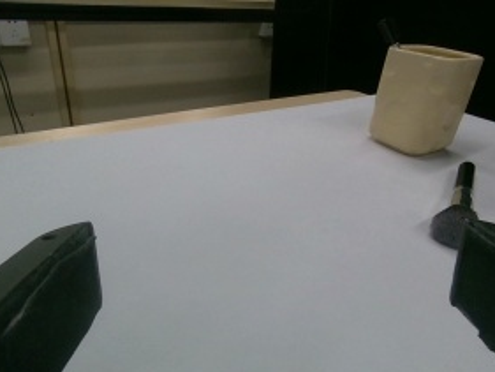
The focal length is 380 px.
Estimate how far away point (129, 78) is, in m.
1.540
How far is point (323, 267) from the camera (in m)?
0.261
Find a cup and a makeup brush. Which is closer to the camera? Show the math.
Cup: at (428, 76), depth ≈ 39.5 cm
Makeup brush: at (448, 221), depth ≈ 29.0 cm
Comparison: 29.0 < 39.5
Closer to the camera: makeup brush
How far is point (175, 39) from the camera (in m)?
1.577
